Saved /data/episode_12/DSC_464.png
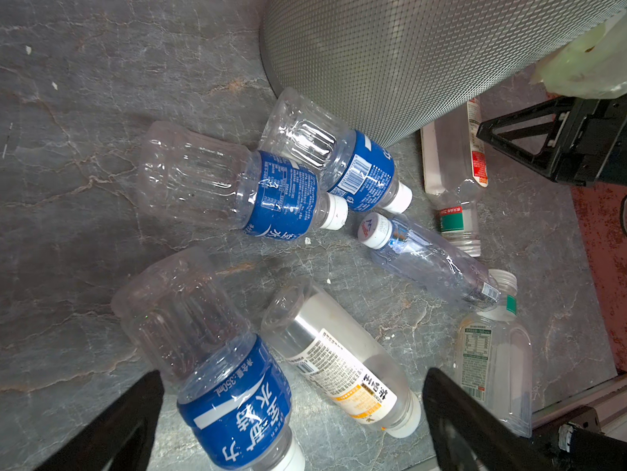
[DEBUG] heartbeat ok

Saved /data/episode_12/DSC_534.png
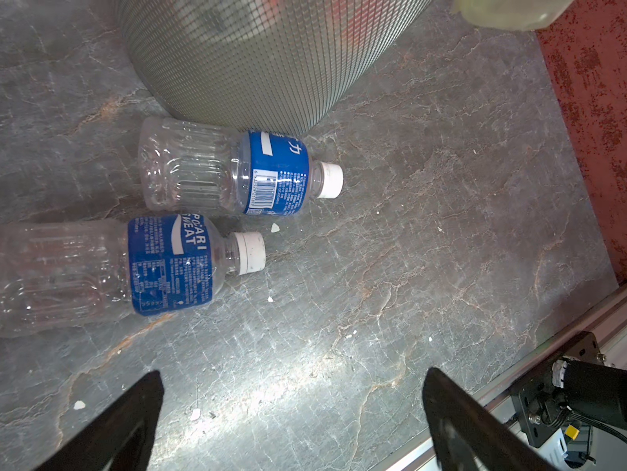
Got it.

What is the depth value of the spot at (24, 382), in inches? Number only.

6.4

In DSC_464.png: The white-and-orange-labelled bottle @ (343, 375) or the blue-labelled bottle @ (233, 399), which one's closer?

blue-labelled bottle

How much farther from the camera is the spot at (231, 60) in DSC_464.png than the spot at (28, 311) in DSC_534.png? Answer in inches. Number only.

5.2

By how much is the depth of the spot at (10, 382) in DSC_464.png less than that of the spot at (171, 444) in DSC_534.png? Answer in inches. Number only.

2.0

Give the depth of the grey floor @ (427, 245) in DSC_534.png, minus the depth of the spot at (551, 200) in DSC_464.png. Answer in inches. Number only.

-8.5

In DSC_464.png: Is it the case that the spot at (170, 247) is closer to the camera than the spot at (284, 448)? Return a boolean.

false

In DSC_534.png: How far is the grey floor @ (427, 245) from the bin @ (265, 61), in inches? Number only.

10.6

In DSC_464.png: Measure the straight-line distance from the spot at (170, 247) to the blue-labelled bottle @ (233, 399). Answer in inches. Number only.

4.6

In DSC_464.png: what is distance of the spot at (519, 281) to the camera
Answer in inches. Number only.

17.4

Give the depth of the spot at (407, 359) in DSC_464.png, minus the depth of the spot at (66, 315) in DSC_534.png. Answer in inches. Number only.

6.4

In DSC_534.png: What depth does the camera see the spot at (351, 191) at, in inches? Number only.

11.8

